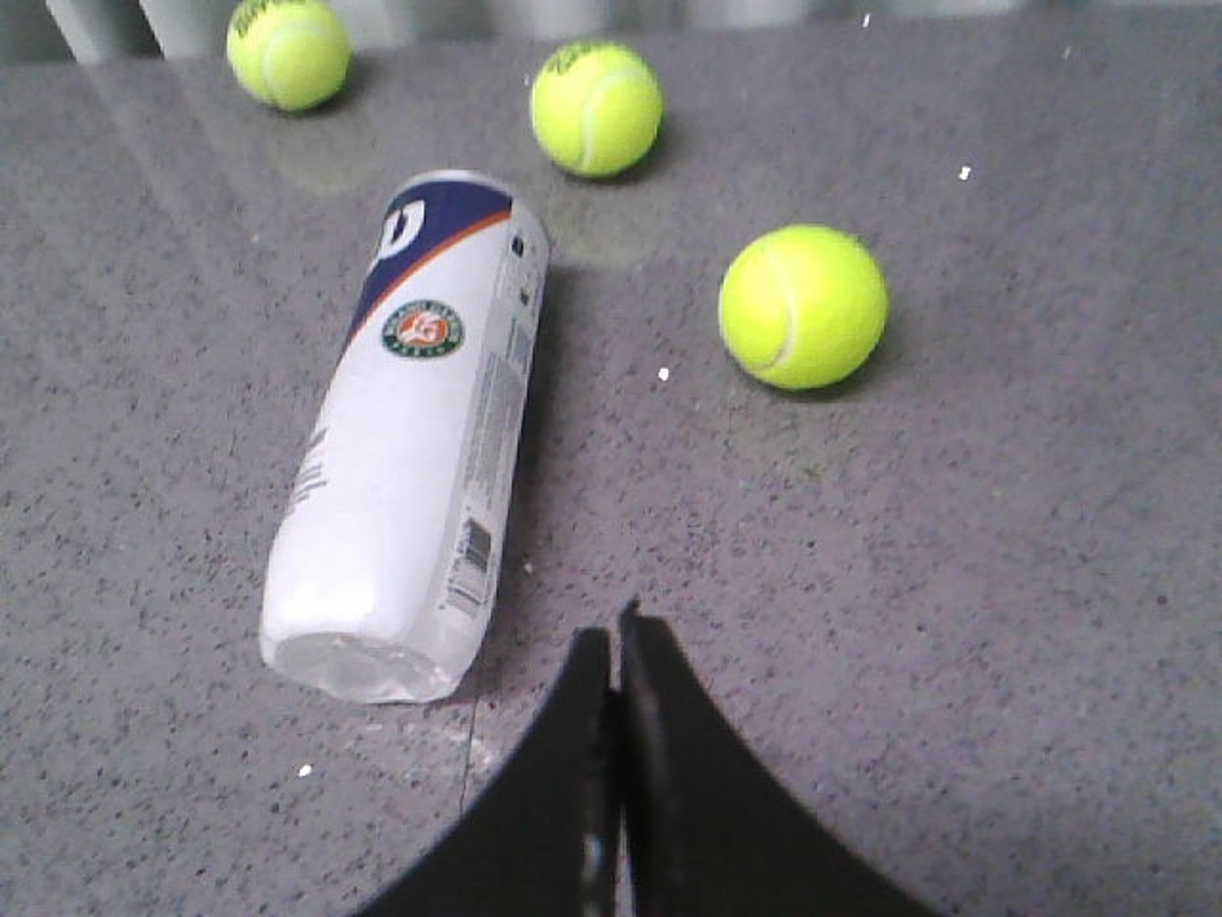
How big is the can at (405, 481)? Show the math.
Actual span ≈ 21.3 cm
Opposite edges: (351, 700), (482, 176)
Span in pixels = √((482 − 351)² + (700 − 176)²) = 540 px
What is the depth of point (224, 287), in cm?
47.0
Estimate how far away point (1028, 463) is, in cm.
36.3
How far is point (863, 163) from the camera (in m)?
0.490
